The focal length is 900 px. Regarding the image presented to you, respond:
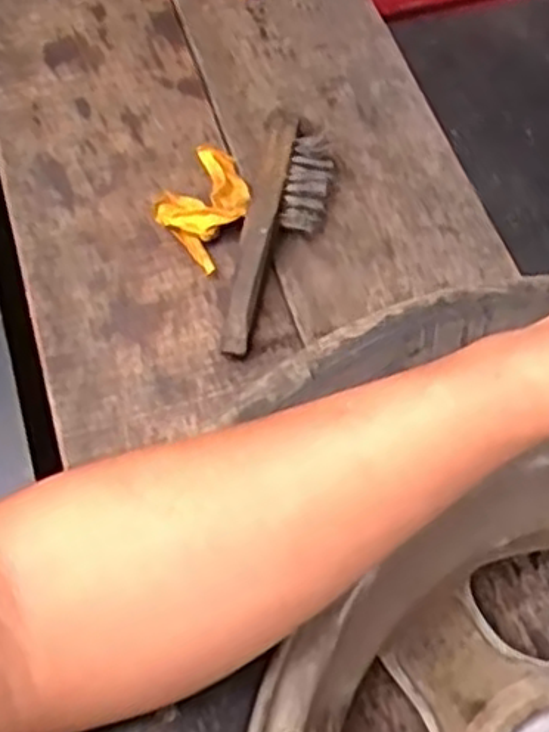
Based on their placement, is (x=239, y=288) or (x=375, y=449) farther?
(x=239, y=288)

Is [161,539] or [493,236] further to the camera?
[493,236]

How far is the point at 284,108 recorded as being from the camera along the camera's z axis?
707 mm

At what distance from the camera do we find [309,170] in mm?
648

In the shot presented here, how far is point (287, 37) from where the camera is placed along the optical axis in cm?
74.2

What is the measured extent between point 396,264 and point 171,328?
0.17m

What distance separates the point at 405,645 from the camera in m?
0.50

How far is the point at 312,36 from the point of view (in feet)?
2.45

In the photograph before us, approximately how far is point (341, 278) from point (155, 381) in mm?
151

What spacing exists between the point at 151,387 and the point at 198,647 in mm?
284

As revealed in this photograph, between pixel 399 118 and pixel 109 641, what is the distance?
1.642 ft

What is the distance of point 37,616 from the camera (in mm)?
314

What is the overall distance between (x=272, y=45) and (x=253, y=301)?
0.842ft

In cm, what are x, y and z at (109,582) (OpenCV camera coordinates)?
(-5.5, 7.2, 31.8)

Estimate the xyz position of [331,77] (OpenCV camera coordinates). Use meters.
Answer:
(0.047, -0.239, 0.721)

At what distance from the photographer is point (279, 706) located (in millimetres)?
375

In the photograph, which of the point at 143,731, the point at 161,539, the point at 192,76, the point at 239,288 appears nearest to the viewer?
the point at 161,539

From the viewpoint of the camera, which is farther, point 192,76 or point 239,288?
point 192,76

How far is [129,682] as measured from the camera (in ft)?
1.06

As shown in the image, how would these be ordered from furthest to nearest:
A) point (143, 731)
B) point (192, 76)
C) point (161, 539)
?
point (192, 76) → point (143, 731) → point (161, 539)

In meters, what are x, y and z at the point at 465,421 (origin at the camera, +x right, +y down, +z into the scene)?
(0.072, 0.020, 0.337)

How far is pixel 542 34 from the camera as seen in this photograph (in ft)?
3.92

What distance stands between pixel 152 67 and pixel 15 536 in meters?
0.50
